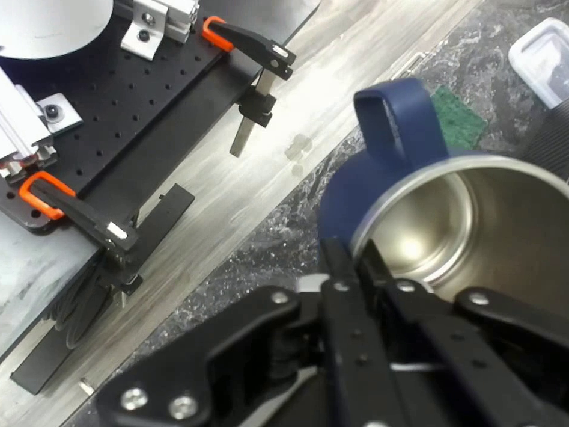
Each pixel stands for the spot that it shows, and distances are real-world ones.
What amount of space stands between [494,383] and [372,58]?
187.5 centimetres

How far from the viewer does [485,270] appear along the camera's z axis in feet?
0.671

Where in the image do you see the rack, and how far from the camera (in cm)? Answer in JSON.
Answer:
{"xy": [566, 131], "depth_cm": 38.7}

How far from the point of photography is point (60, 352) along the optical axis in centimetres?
102.9

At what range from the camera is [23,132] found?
13.57 inches

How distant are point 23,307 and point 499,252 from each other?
1.127 feet

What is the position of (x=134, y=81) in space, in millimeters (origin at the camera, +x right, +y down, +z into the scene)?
(-151, -133, 440)

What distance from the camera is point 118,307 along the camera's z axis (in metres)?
1.138

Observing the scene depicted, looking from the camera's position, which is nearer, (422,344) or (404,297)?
(422,344)

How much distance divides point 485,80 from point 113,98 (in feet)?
1.476

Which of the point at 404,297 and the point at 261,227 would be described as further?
the point at 261,227

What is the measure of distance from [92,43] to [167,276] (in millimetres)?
858

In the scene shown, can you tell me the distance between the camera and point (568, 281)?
16.8 cm

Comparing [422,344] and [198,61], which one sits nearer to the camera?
[422,344]

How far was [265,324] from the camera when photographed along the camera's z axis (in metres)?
0.109

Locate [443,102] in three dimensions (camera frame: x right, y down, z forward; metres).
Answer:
(0.179, -0.126, 0.505)

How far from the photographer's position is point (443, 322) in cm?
10.4

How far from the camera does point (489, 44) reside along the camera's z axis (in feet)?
1.965
